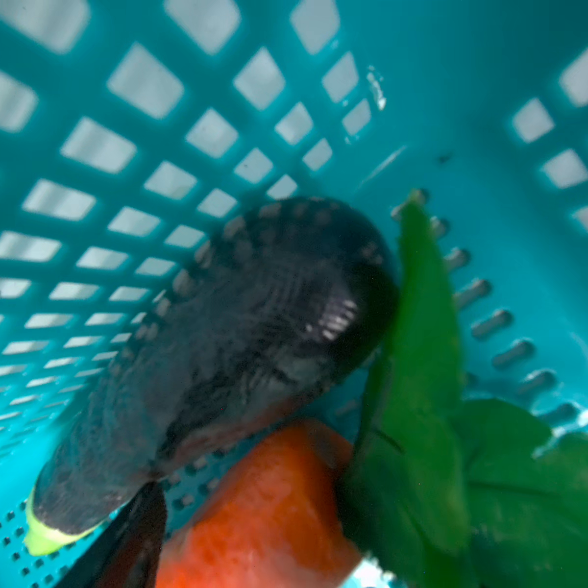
Which direction along each gripper axis, and how far, to get the fingertips on the dark glossy eggplant near (229, 336)?
Options: left: 0.8 cm, then up: 5.3 cm, then back: 0.5 cm | left: 0.8 cm, then down: 5.3 cm, then back: 0.5 cm
left: 0.8 cm, then up: 5.3 cm, then back: 0.5 cm

